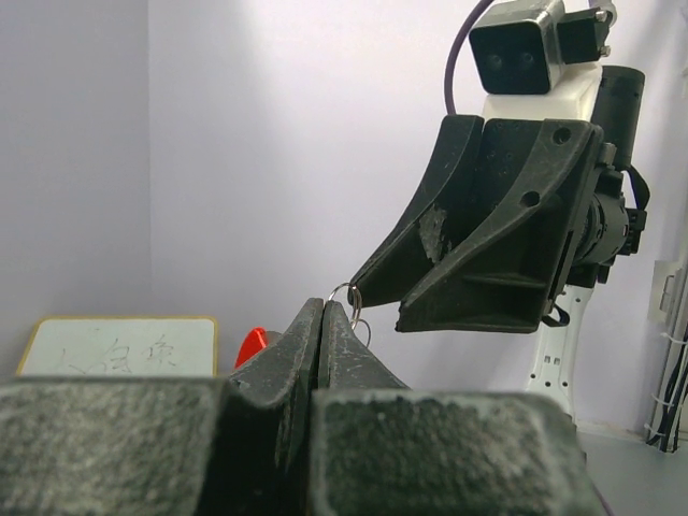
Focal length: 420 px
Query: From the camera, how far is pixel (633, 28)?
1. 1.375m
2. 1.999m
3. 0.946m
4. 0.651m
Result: 4
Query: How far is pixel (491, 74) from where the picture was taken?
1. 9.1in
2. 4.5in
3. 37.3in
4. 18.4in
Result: 1
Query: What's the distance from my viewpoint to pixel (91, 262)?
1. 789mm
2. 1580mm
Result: 1
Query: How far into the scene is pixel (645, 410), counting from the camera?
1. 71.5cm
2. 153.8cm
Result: 1
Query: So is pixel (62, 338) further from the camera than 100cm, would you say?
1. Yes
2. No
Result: 2
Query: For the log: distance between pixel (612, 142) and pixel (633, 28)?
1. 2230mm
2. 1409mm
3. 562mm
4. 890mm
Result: 3
